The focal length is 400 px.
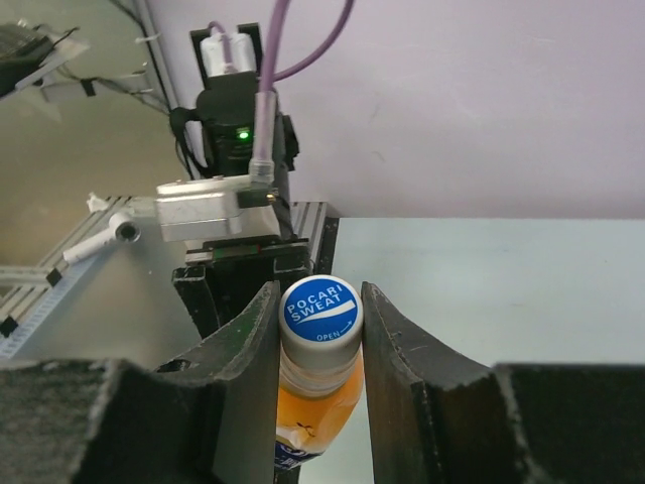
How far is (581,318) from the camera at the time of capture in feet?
2.006

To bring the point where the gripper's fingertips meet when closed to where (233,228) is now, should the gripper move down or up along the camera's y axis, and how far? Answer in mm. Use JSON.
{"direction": "up", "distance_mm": 25}

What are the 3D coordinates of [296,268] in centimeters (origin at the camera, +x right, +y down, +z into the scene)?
(-1.9, 1.5, 24.9)

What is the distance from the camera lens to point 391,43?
2.297 feet

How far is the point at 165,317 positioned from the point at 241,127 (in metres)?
0.528

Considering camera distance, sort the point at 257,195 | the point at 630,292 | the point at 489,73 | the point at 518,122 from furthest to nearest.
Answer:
the point at 518,122, the point at 489,73, the point at 630,292, the point at 257,195

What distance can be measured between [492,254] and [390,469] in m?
0.780

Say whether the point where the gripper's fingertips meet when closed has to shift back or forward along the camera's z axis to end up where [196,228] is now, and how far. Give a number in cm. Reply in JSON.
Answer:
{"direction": "forward", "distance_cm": 5.8}

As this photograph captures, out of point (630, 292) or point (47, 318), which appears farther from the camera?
point (47, 318)

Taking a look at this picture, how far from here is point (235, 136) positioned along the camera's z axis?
26.6cm

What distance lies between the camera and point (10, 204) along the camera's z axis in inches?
43.32

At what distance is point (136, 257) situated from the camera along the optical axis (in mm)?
829

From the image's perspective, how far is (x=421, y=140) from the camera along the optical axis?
80.6 cm

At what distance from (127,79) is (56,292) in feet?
1.447

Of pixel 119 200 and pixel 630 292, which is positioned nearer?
pixel 630 292

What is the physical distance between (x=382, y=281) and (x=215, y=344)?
63.7cm

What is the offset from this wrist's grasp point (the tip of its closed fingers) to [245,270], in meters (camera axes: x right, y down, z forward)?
(-0.052, 0.000, 0.109)

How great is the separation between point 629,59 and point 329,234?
0.613m

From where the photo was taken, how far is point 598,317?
61.0 centimetres

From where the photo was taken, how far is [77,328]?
27.04 inches

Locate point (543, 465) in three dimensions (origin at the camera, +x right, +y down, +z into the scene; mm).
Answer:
(16, 17, 29)

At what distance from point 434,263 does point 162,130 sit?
66.4 cm

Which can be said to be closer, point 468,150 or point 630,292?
point 630,292

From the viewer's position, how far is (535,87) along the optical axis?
27.99 inches

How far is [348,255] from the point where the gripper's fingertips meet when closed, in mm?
628

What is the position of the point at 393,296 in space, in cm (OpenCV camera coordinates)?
(11.5, 9.1, 68.1)

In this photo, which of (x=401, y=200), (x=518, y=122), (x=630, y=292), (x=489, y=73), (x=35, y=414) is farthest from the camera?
(x=401, y=200)
